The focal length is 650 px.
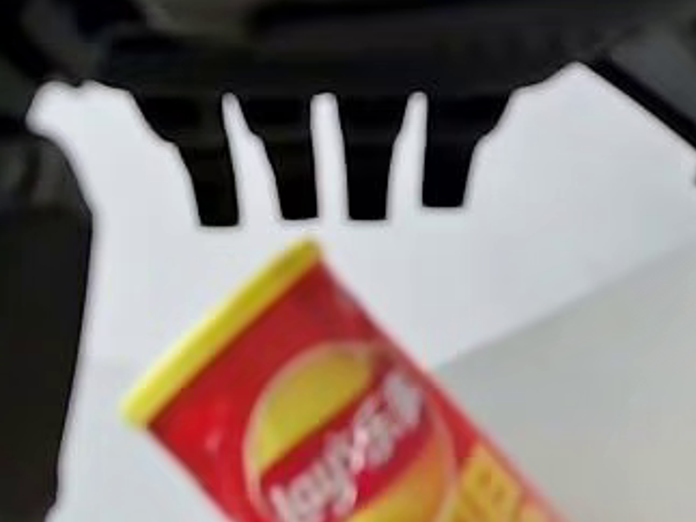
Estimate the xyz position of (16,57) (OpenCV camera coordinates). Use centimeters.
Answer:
(-3.2, -2.0, 6.2)

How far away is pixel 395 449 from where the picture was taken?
0.145 meters

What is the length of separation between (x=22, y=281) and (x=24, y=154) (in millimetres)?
13

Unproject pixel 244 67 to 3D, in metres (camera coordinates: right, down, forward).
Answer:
(-0.011, -0.021, 0.070)

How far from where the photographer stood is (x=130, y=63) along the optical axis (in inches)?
2.70

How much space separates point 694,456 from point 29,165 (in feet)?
1.187

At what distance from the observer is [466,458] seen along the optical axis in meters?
0.145

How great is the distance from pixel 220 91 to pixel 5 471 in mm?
50

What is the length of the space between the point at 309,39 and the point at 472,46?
17 mm

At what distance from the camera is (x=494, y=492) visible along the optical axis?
0.144m

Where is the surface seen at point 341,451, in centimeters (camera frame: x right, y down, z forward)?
(-0.1, 4.2, 14.5)

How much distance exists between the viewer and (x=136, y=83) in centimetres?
7.3

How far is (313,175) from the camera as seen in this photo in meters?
0.132

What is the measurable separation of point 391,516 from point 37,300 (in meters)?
0.096

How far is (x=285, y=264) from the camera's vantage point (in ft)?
0.478

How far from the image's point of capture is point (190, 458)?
0.140 meters

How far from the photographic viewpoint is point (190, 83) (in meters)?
0.073

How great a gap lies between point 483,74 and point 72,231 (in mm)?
50
